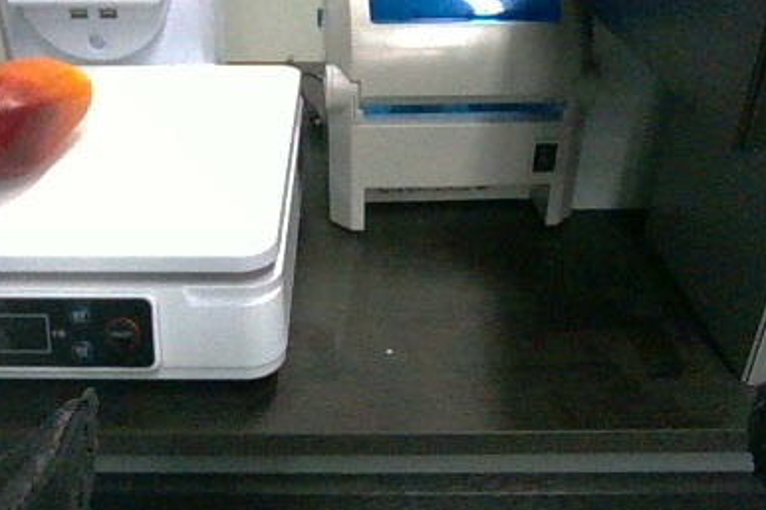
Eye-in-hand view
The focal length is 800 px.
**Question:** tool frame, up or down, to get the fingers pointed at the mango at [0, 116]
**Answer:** down

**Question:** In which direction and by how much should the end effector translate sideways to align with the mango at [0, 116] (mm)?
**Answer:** 187 millimetres left

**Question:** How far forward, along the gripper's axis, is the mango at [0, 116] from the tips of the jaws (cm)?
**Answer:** about 30.3 centimetres

